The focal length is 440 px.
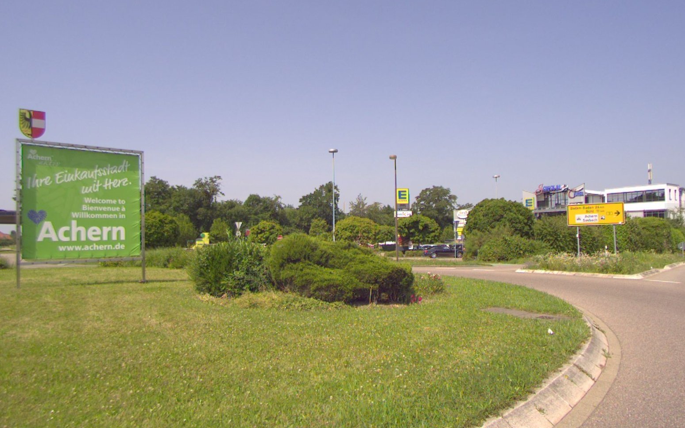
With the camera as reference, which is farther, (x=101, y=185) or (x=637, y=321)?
(x=101, y=185)

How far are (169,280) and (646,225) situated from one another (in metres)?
49.1

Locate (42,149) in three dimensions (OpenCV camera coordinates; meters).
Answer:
(-6.86, -1.42, 9.80)

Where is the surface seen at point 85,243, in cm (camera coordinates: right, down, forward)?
(-620, 69, 1029)

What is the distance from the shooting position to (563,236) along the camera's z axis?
37.3 meters

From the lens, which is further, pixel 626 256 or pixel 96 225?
pixel 626 256

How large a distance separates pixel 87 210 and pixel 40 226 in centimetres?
100

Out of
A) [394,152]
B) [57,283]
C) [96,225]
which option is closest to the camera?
[57,283]

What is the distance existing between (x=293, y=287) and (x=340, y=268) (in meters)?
1.01

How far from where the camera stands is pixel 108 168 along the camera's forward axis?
35.1 ft

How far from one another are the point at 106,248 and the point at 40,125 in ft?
10.1

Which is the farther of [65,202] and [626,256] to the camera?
[626,256]

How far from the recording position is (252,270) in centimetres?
986

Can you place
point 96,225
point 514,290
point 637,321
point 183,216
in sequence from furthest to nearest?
point 183,216, point 514,290, point 96,225, point 637,321

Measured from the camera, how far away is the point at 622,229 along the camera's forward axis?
1712 inches

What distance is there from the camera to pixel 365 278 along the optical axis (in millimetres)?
8651

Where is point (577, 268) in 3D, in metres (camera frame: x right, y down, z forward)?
(11.69, 2.63, 22.06)

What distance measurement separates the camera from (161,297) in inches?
325

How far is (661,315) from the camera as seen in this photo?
8.82 metres

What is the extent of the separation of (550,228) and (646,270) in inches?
633

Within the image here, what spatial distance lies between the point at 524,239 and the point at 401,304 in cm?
3103

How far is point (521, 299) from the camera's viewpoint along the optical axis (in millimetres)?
9284

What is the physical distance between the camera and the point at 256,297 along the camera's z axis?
835 cm
